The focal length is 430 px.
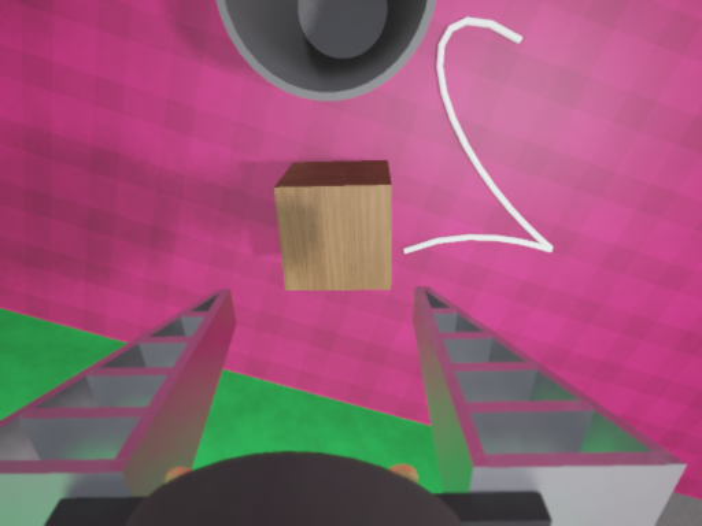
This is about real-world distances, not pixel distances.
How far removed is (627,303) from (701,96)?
0.14m

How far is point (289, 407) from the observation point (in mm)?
803

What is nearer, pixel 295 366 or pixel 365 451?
pixel 295 366

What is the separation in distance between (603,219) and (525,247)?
50 mm

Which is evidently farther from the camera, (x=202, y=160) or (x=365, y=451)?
(x=365, y=451)

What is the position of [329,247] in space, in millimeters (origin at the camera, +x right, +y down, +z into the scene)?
(-11, -8, 231)

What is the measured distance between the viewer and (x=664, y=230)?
0.28 meters

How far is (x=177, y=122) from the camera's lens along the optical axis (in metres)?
0.26

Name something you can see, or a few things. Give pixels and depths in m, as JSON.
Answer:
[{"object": "block", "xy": [335, 225], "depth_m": 0.225}]

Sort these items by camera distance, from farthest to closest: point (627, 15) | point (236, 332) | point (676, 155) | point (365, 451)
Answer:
point (365, 451), point (236, 332), point (676, 155), point (627, 15)

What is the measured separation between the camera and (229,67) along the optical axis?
0.820 feet

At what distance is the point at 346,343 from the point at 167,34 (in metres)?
0.23

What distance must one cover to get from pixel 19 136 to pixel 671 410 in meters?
0.50

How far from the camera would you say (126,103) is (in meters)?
0.26

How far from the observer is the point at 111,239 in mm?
300

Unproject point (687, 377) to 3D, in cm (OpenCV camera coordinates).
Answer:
(25.3, 8.6, 32.7)

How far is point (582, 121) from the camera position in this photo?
254mm

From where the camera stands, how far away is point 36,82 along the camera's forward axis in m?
0.26
